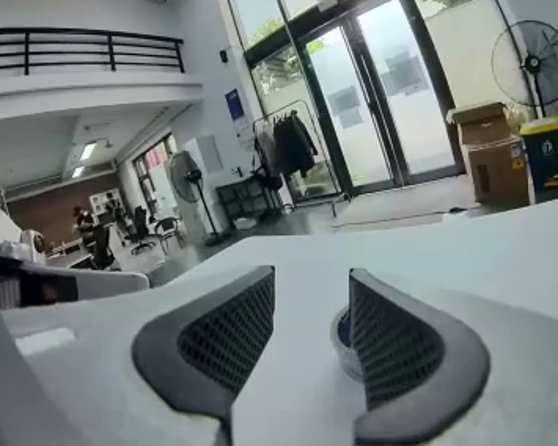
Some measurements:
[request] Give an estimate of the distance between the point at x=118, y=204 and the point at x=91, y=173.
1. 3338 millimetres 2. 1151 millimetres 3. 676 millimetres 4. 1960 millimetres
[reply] 2. 1151 millimetres
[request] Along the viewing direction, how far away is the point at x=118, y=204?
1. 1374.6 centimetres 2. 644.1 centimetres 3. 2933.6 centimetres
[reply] 2. 644.1 centimetres
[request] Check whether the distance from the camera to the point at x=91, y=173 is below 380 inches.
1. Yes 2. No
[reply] 1. Yes
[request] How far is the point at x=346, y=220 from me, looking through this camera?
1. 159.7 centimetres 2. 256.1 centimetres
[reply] 2. 256.1 centimetres
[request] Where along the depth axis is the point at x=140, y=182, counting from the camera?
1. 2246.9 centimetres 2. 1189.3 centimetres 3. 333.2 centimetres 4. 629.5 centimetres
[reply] 4. 629.5 centimetres
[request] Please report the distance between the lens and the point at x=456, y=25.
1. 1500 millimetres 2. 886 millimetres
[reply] 1. 1500 millimetres
